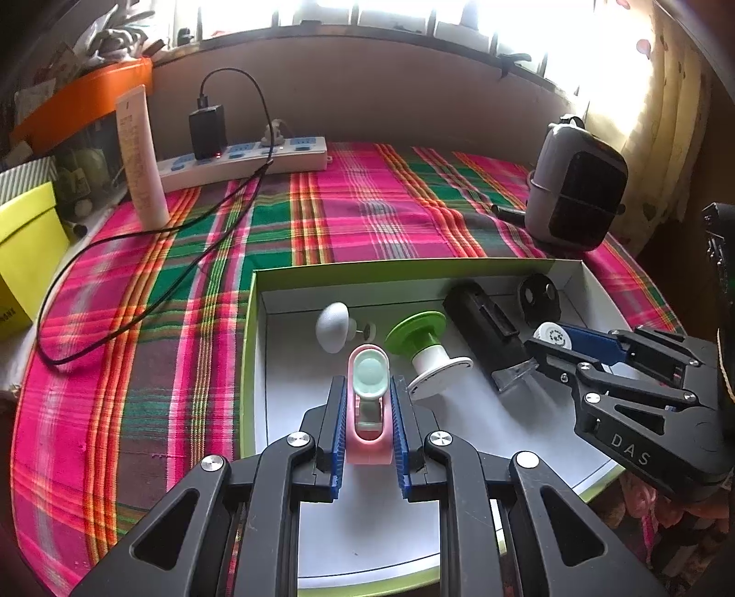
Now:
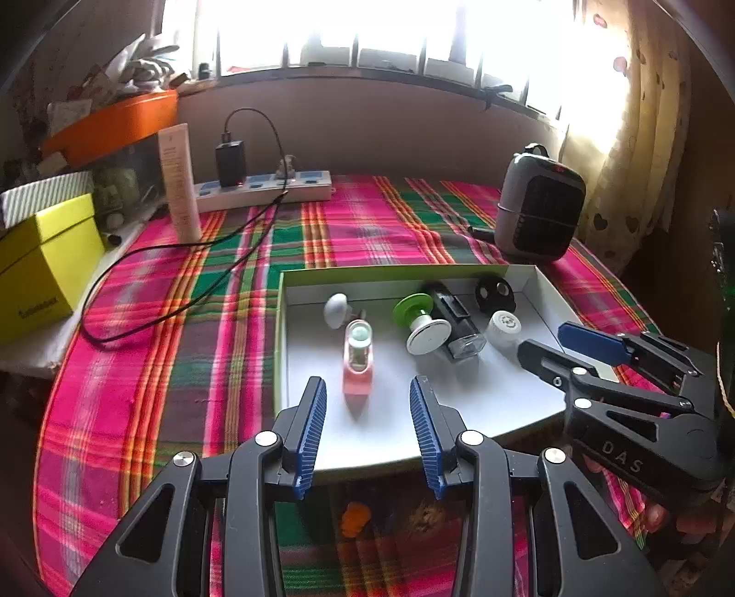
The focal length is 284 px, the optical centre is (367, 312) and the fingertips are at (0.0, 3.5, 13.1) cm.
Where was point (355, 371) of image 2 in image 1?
[364, 439]
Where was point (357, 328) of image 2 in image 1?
[365, 360]
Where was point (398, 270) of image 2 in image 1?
[414, 266]
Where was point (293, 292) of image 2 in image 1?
[272, 297]
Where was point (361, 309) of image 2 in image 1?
[368, 323]
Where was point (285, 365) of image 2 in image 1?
[262, 402]
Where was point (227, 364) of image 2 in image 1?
[187, 403]
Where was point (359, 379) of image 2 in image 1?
[373, 450]
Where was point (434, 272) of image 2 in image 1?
[463, 268]
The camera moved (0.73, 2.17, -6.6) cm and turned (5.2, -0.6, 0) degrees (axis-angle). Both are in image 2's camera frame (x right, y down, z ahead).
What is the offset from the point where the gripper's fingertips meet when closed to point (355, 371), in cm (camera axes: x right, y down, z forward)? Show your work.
Match in image 1: (364, 439)
Lens distortion: small
With the camera's turn undone = (364, 439) rotated by (-5.2, 0.6, 0) degrees = (367, 471)
Disparity in y = 471 - 371 = 100 px
Pixels from centre = 471 - 312 = 159 px
Depth = (focal length * move down - pixels from centre * move ahead) / disparity = (284 * 2.17 - 159 * (-6.6)) / 100 = (616.28 - (-1049.4)) / 100 = 1665.68 / 100 = 16.7 cm
Right of the camera = (x - centre x) * depth / focal length = (355 - 367) * 16.7 / 284 = -0.7 cm
Down from the camera = (y - centre y) * depth / focal length = (371 - 312) * 16.7 / 284 = 3.5 cm
From the fingertips = (right, down, depth) - fingertips = (-0.7, 3.5, 16.7) - (0.0, 3.5, 13.1) = (-0.7, 0.0, 3.6) cm
If I closed now, would that point be between the fingertips? no
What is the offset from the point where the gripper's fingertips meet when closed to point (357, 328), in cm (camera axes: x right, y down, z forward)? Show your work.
Match in image 1: (365, 360)
Lens distortion: small
With the camera's turn undone = (365, 360) rotated by (-5.2, 0.6, 0) degrees = (368, 387)
Disparity in y = 387 - 328 = 59 px
Pixels from centre = 387 - 312 = 75 px
Depth = (focal length * move down - pixels from centre * move ahead) / disparity = (284 * 2.17 - 75 * (-6.6)) / 59 = (616.28 - (-495)) / 59 = 1111.28 / 59 = 18.8 cm
Right of the camera = (x - centre x) * depth / focal length = (357 - 367) * 18.8 / 284 = -0.7 cm
Down from the camera = (y - centre y) * depth / focal length = (328 - 312) * 18.8 / 284 = 1.1 cm
From the fingertips = (right, down, depth) - fingertips = (-0.7, 1.1, 18.8) - (0.0, 3.5, 13.1) = (-0.7, -2.4, 5.7) cm
If I closed now, would that point be between the fingertips? no
